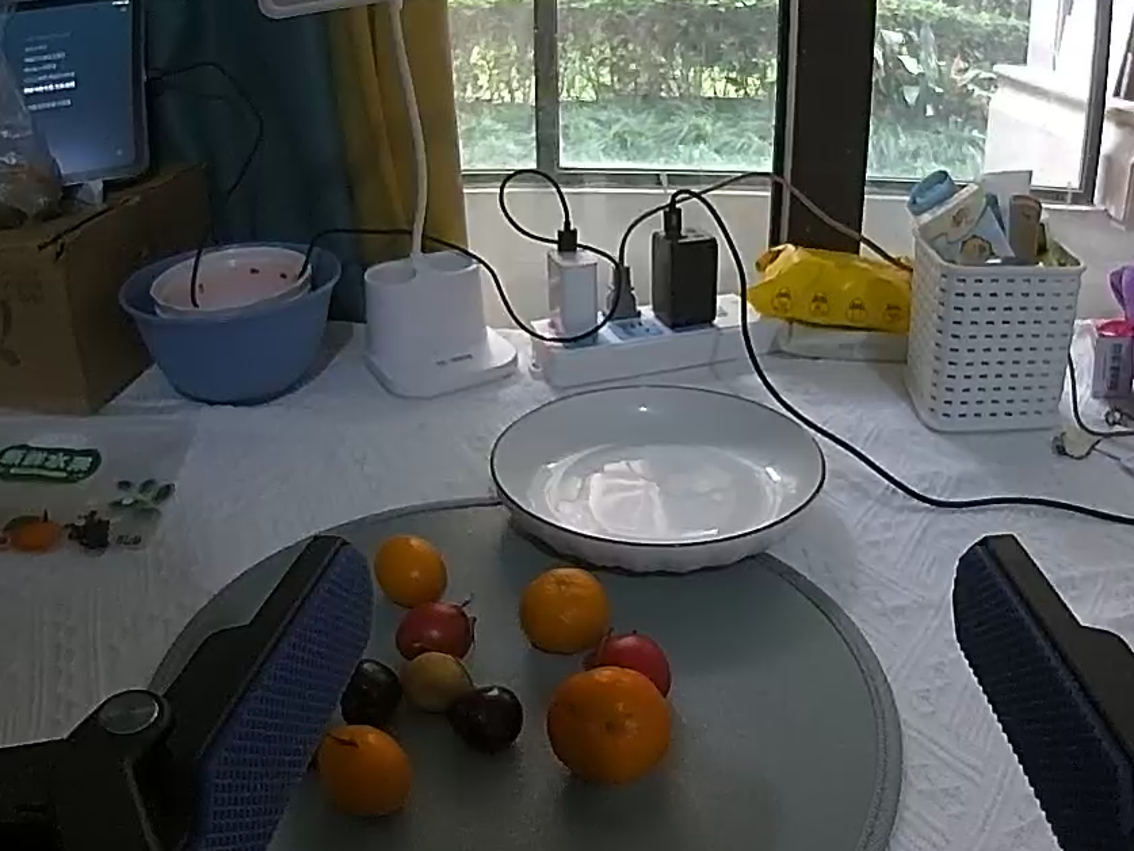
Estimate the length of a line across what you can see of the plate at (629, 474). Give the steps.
True span ~ 17.4 cm
Edges: (492, 479), (823, 479)
Apparent span = 823 - 492 = 331 px
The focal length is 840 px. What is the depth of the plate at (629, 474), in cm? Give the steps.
Distance from the camera = focal length * true span / apparent span = 840 * 17.4 / 331 = 44.2 cm
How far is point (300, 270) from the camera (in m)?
0.581
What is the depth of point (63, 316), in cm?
46.1
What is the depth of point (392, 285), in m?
0.579
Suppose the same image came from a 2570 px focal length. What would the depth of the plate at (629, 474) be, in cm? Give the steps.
Distance from the camera = focal length * true span / apparent span = 2570 * 17.4 / 331 = 135.1 cm
